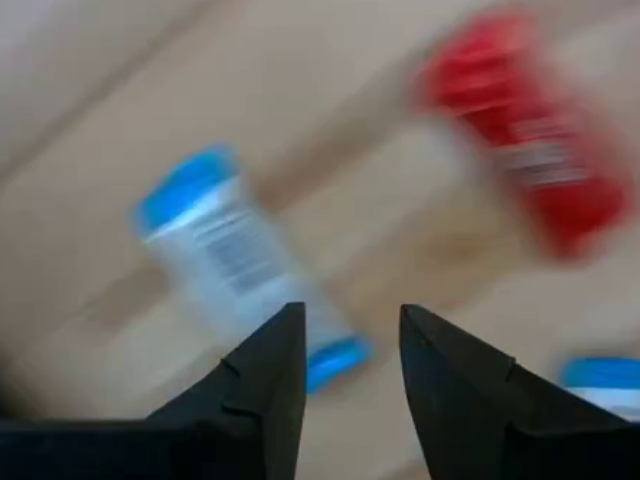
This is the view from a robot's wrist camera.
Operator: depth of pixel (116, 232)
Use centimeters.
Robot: 17.7 cm
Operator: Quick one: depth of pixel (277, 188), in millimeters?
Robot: 173 mm
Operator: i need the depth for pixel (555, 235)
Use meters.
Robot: 0.171 m
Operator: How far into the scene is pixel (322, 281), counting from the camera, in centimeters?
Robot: 18.1 cm
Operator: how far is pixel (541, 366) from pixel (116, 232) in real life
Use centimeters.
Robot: 17.6 cm
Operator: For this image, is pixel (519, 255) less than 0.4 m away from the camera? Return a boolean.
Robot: true
